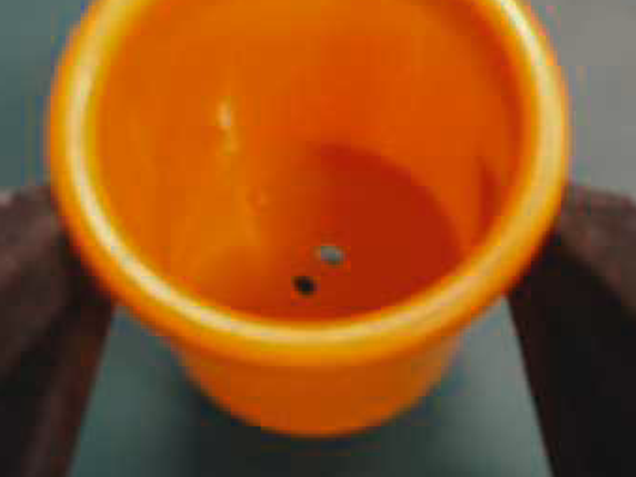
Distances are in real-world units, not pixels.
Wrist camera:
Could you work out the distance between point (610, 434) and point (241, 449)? About 7.0 centimeters
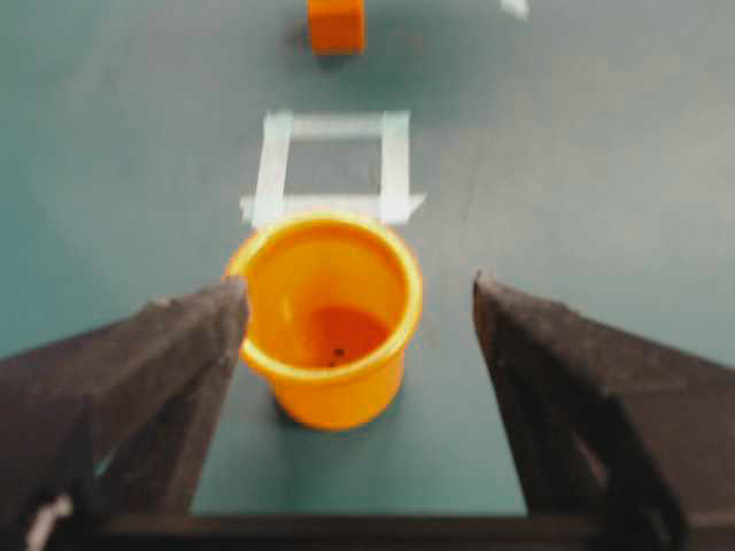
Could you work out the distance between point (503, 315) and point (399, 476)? About 12.7 centimeters
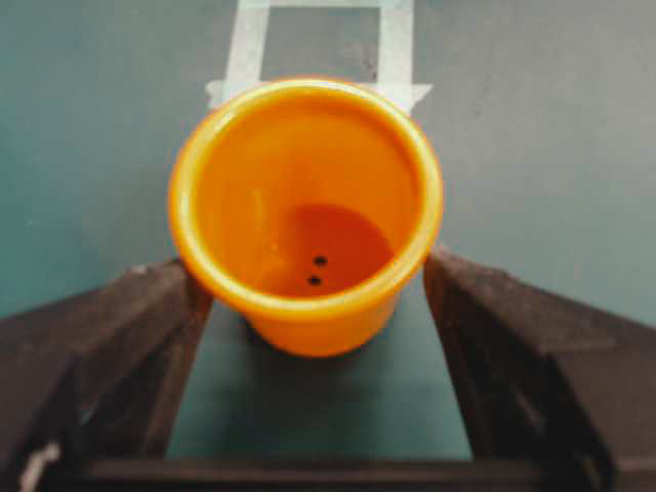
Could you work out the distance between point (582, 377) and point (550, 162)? About 12.9 centimeters
